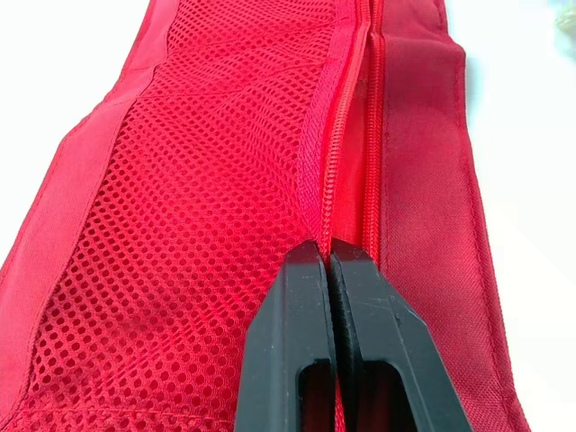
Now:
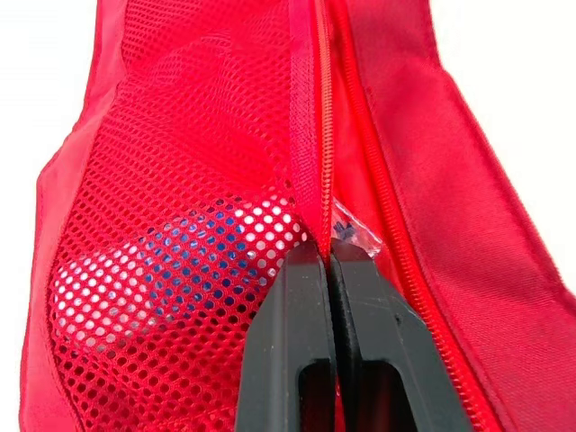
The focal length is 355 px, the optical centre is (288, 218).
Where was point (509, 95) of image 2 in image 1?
[562, 292]
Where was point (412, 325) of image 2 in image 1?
on the gripper
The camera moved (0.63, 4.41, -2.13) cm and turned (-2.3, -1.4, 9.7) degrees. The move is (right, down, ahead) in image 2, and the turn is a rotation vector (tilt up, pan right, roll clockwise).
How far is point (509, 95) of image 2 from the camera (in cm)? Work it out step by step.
Same point in image 1: (562, 292)
Lens distortion: small
With the camera's turn undone = (562, 292) rotated by (2.3, 1.4, -9.7) degrees = (582, 230)
Parallax in y = 230 - 95 = 135 px
Pixels from centre = 230 - 218 = 12 px
Depth = (focal length × move down - pixels from centre × move ahead) / parallax = (355 × 4.41 - 12 × (-2.13)) / 135 = (1565.55 - (-25.56)) / 135 = 1591.11 / 135 = 11.8 cm
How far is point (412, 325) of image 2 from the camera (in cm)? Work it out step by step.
Same point in image 1: it moves with the camera, so can't triangulate
Depth ≈ 6.2 cm
